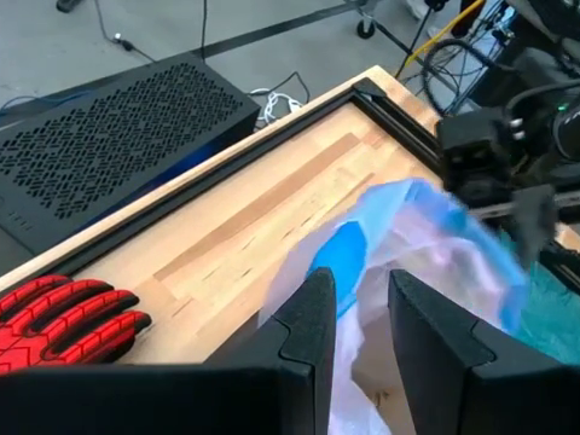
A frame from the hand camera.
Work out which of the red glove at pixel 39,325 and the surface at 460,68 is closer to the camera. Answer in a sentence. The closer one is the red glove at pixel 39,325.
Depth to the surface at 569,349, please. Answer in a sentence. It's 60.2 cm away.
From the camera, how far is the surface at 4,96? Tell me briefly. About 152.8 cm from the camera.
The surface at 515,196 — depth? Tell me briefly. Estimated at 29.8 cm.
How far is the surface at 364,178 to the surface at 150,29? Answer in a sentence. My estimate is 176.2 cm.
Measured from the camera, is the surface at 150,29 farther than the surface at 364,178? Yes.
